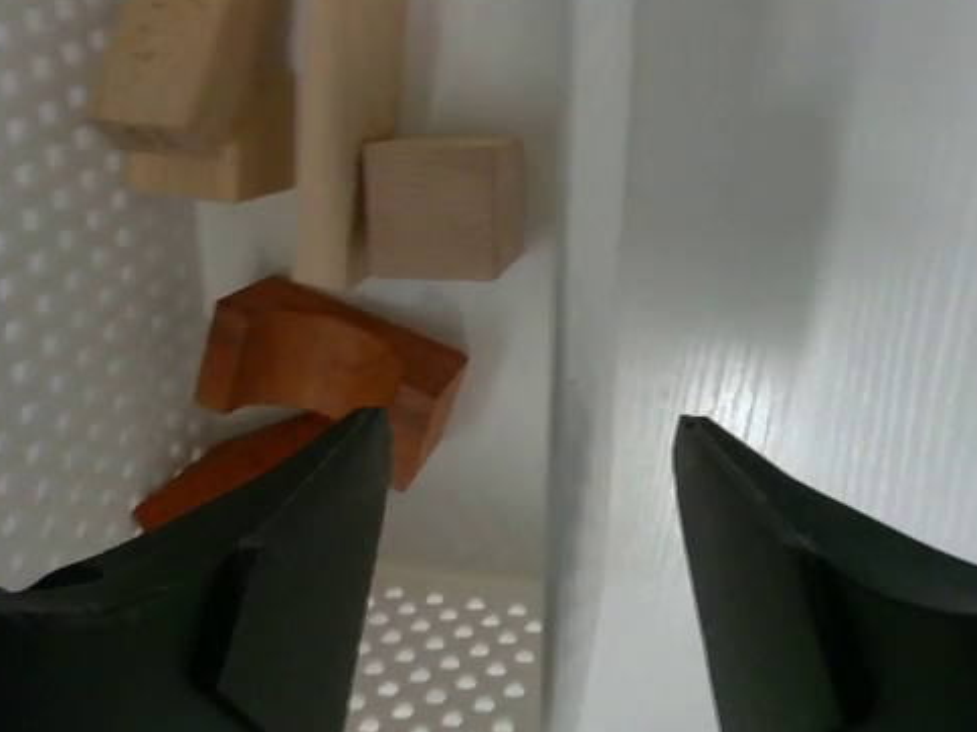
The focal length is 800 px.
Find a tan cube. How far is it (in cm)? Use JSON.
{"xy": [443, 209], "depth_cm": 16.9}
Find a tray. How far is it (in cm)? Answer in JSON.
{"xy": [575, 69], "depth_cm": 18.9}
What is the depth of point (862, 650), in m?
0.06
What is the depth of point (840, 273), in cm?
19.2
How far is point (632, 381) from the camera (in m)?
0.21
